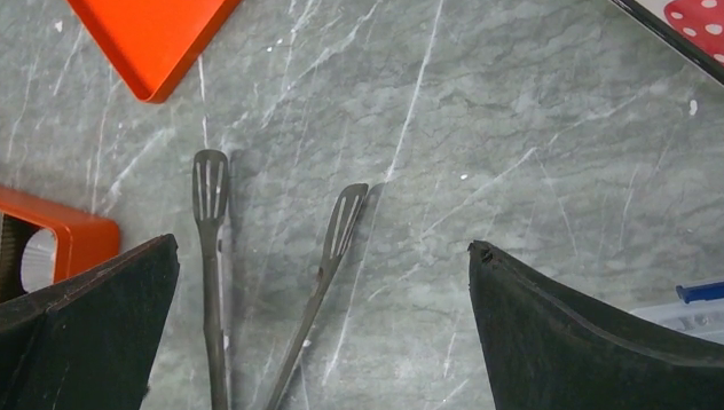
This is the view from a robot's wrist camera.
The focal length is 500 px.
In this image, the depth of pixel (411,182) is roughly 34.0 cm.
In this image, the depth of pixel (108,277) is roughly 10.5 cm.
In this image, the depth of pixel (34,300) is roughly 9.2 cm.
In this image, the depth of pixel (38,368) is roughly 8.0 cm.
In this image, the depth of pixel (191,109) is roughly 41.3 cm.
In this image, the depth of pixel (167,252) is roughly 14.2 cm.
